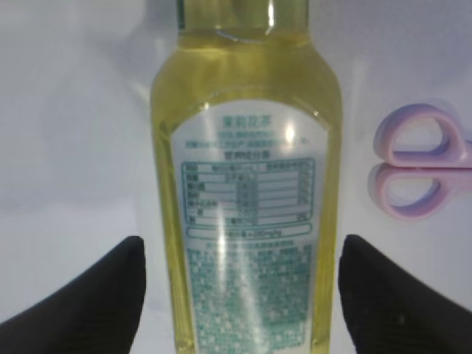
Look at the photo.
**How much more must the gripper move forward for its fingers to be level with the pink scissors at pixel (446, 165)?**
Around 5.5 centimeters to go.

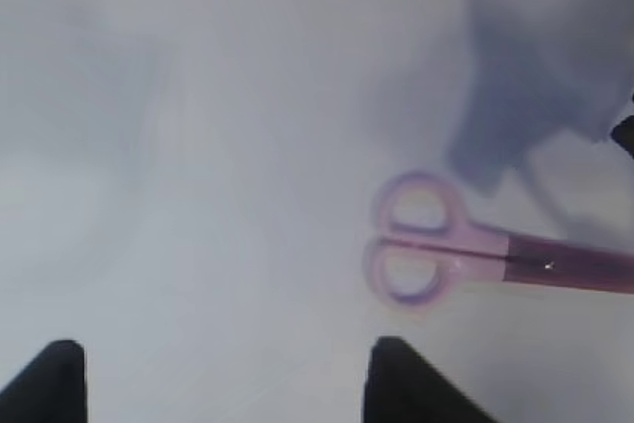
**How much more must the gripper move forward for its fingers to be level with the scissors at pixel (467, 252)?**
Around 17.4 centimeters to go.

